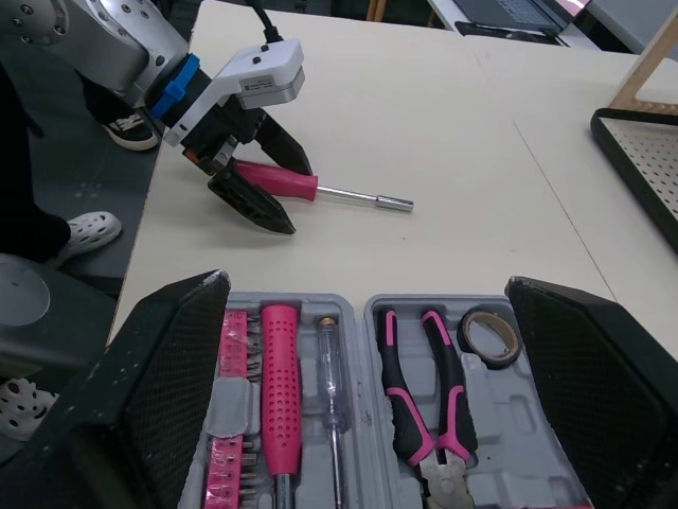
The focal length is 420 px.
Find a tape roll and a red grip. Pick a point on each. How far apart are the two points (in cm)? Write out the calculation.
Tape roll: at (483, 317), depth ≈ 29.6 cm
Red grip: at (281, 408), depth ≈ 23.1 cm
Gap across the image ≈ 14.2 cm
Depth gap = 29.6 - 23.1 = 6.5 cm
Distance = √(gap across the image² + depth gap²) = √(14.2² + 6.5²) = 15.6 cm
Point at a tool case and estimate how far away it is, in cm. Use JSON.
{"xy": [575, 419], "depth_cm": 7.4}
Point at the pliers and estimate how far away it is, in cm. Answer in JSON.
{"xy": [443, 477], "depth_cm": 22.3}
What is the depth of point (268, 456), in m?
0.219
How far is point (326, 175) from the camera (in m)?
0.386
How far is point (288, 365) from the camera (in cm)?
25.0
